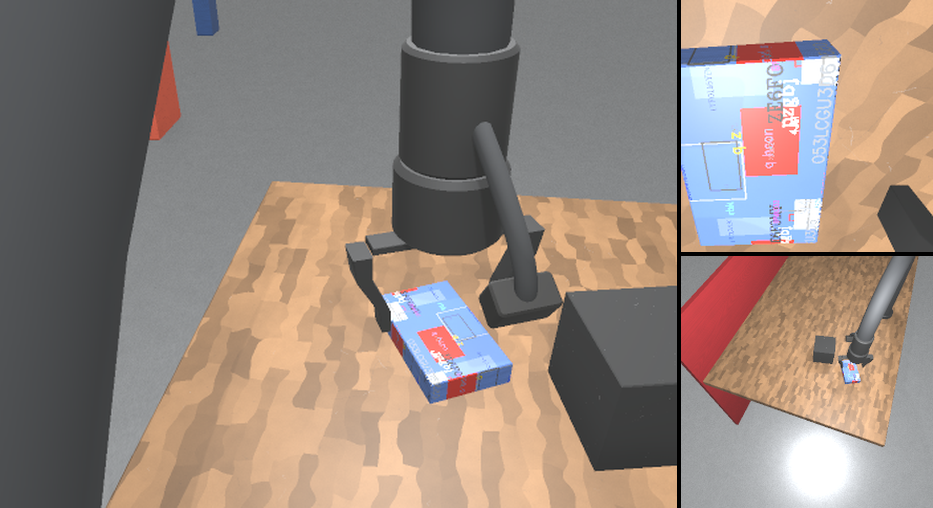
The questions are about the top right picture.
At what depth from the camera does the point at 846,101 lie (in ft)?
0.451

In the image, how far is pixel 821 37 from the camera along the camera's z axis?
116mm

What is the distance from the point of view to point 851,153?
0.518ft

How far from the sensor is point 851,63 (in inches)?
4.96

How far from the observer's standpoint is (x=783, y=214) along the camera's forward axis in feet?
0.477

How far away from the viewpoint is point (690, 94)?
9.5 centimetres
